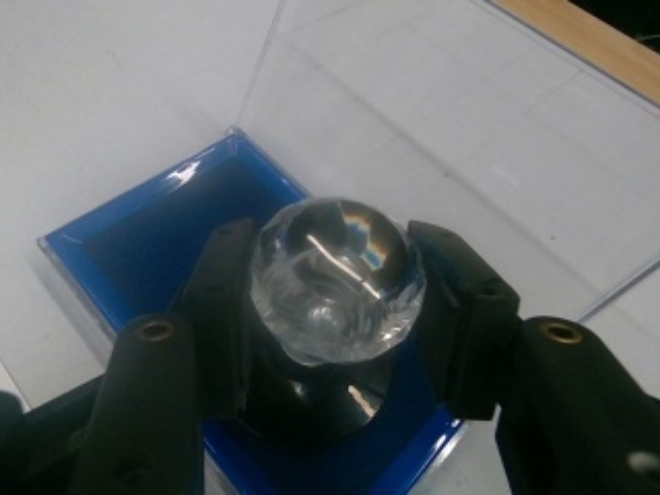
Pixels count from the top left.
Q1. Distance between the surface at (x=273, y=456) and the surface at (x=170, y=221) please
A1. ~9 cm

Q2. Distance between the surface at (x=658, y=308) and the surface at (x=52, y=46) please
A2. ~30 cm

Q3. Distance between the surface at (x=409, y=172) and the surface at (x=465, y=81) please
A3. ~8 cm

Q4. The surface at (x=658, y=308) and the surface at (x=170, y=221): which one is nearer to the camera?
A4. Should be the surface at (x=170, y=221).

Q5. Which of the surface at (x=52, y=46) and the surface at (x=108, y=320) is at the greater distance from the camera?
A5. The surface at (x=52, y=46), it's more distant.

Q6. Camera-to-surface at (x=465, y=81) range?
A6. Its depth is about 25 cm.

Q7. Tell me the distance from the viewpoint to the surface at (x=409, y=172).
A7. Close to 21 cm.

